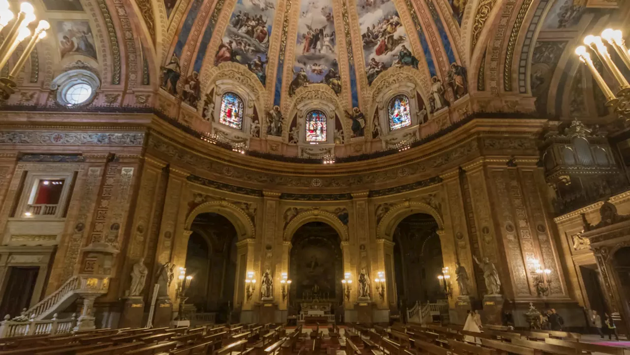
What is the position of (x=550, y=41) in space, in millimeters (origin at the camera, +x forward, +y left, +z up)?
(17047, -12052, 6964)

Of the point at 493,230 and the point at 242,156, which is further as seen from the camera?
the point at 242,156

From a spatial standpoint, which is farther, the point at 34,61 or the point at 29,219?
the point at 34,61

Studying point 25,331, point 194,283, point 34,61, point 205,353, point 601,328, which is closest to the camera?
point 205,353

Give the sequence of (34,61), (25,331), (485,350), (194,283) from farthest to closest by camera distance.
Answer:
1. (194,283)
2. (34,61)
3. (25,331)
4. (485,350)

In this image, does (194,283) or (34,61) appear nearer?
(34,61)

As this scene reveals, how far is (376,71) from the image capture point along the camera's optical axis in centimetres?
2194

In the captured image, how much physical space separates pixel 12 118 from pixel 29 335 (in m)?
10.9

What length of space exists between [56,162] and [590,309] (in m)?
23.7

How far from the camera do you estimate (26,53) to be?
26.8 feet

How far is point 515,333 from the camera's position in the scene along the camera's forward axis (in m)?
8.03

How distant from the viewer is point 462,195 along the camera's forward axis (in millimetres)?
16438

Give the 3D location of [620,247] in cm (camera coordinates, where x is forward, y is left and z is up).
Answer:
(1181, -1085, -247)

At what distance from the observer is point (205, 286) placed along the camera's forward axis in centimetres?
2181

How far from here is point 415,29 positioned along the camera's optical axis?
1983cm

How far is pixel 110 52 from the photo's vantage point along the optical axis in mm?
16844

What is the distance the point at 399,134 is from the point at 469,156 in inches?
194

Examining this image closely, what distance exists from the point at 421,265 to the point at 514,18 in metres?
15.8

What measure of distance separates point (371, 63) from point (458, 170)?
9491 millimetres

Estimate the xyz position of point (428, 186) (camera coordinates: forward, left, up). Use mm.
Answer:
(18203, -6199, -498)

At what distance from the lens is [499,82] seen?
1722 cm

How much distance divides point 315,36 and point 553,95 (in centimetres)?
1434

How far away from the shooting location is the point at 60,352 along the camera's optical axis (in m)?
4.92
